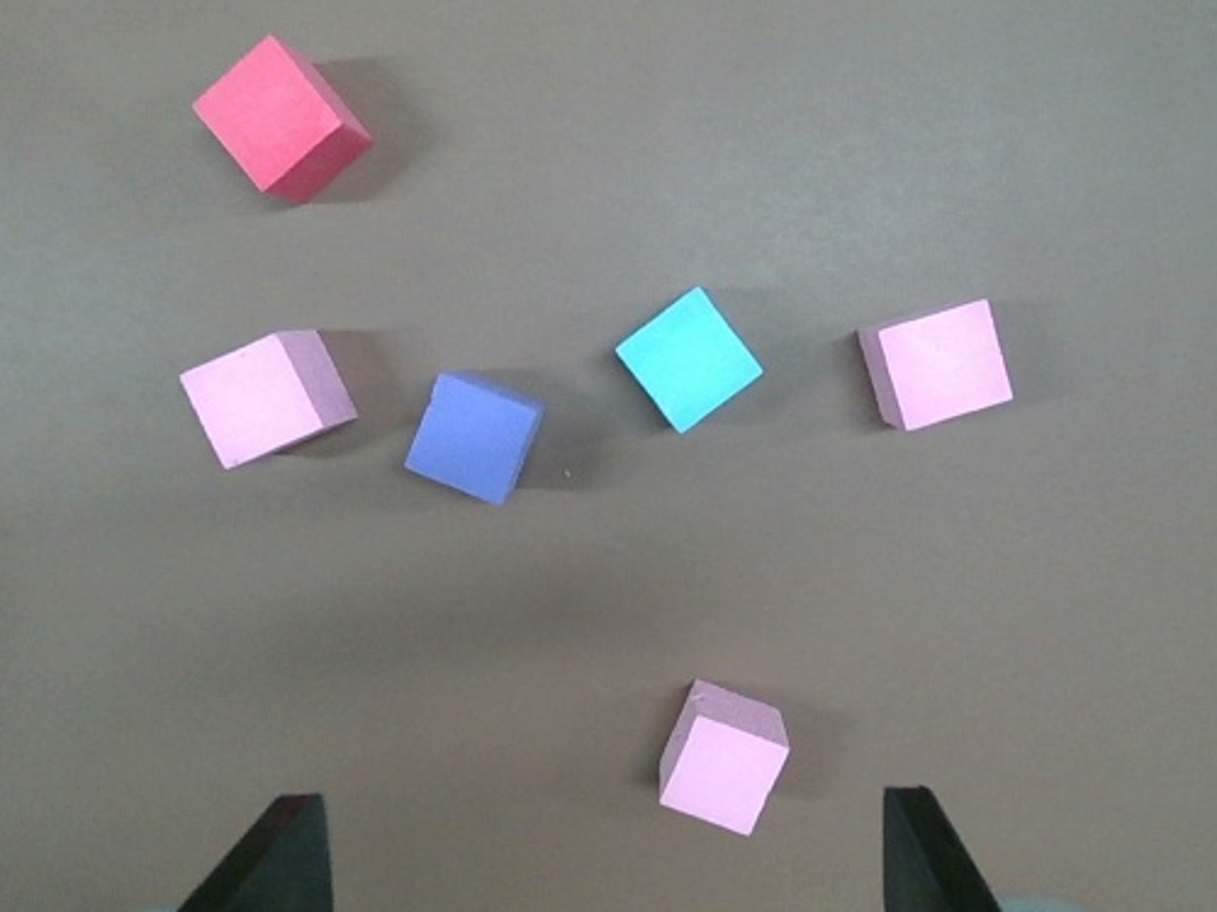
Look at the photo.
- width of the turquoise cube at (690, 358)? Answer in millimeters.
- 58 millimeters
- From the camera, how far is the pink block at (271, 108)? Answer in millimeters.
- 504 millimeters
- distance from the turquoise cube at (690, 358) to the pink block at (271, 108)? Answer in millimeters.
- 263 millimeters
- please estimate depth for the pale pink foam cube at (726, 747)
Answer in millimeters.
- 554 millimeters
